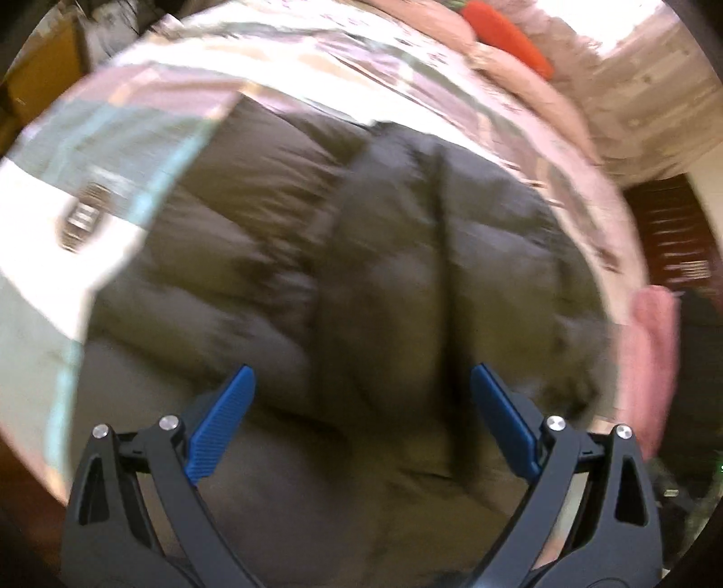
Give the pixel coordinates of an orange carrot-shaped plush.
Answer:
[506,32]

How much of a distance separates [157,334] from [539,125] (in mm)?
1122

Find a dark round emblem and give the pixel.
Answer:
(78, 216)

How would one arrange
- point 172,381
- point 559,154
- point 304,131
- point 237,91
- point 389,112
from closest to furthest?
point 172,381, point 304,131, point 237,91, point 389,112, point 559,154

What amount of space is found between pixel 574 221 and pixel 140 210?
86.8 cm

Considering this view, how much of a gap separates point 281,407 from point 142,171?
29.6cm

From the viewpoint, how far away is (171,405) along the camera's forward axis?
176 millimetres

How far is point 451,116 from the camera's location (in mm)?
471

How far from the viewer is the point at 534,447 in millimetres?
61

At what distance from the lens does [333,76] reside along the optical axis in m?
0.37

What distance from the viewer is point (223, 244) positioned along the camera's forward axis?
0.19 m

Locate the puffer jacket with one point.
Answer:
(362, 281)

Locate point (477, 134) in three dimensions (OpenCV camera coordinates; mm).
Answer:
(246, -327, 488)

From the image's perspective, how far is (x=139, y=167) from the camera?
0.724ft

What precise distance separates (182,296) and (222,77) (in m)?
0.36

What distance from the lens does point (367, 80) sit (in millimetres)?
398

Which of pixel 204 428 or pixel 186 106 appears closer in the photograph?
pixel 204 428

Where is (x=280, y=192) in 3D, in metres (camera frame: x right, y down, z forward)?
(-0.066, -0.078, 0.208)

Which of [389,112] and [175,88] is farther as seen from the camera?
[389,112]

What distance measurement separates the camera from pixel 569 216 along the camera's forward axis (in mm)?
546
